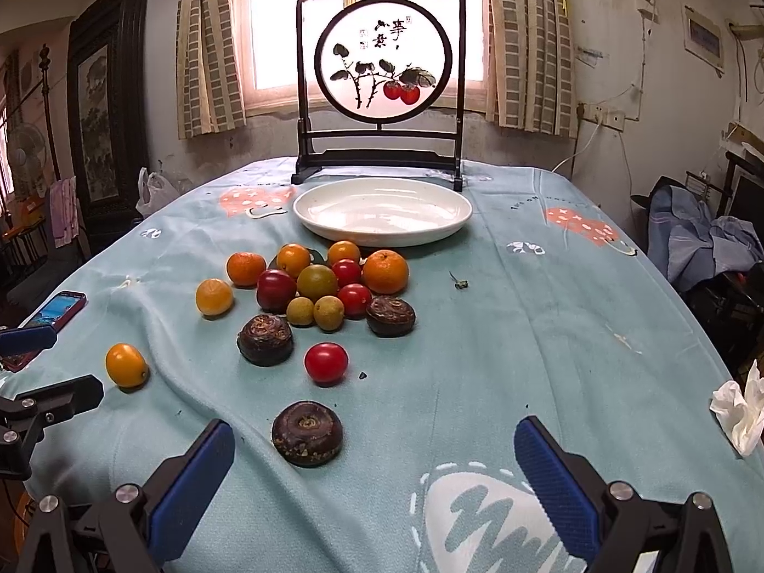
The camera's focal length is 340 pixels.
Prompt: Pulled directly away from the camera, would the dark brown fruit at (308, 432) lead the way ahead of the orange fruit at (384, 272)?
Response: No

Prompt: With y measured downward from the top of the image, whose center has the higher y number, the red tomato at (326, 361) or the orange fruit at (384, 272)?
Response: The red tomato

Prompt: Suppose someone stood far beyond both objects, looking straight back toward the camera. Which would be nearer to them, the orange fruit at (384, 272) or the dark brown fruit at (308, 432)?
Response: The orange fruit

